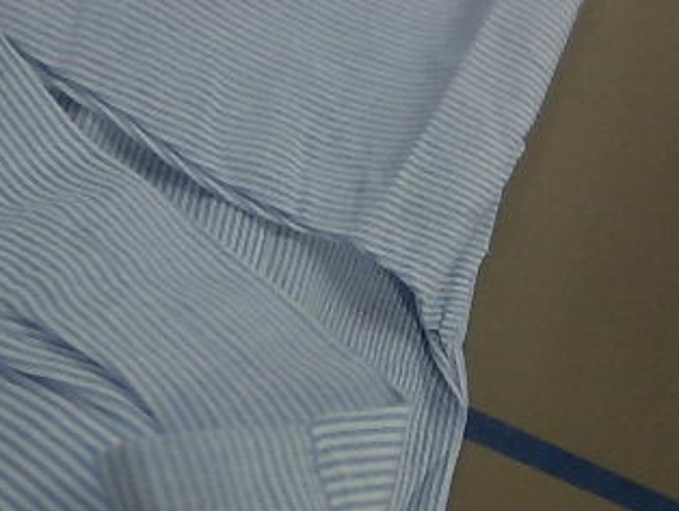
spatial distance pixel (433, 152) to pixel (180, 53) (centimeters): 7.8
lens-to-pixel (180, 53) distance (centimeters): 26.8
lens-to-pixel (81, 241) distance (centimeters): 24.1
